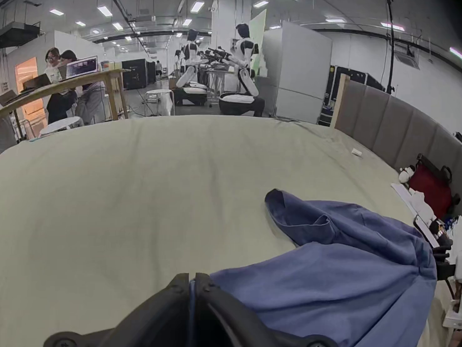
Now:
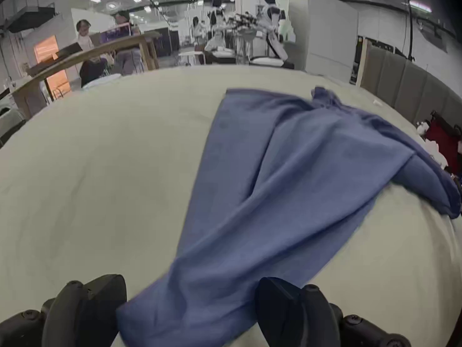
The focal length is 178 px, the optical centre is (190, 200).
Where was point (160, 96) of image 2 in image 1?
[78, 193]
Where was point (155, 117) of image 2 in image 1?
[56, 251]
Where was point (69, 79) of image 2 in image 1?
[45, 105]
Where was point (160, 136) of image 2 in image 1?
[52, 301]
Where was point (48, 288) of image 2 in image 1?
out of view
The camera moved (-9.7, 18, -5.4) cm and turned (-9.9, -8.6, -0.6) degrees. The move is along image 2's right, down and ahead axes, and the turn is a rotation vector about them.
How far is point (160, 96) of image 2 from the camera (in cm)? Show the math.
Match in image 1: (78, 193)
Lens distortion: too large to triangulate
Estimated depth ≈ 37.7 cm
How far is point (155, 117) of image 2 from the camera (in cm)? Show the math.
Match in image 1: (56, 251)
Lens distortion: too large to triangulate
Estimated depth ≈ 28.9 cm
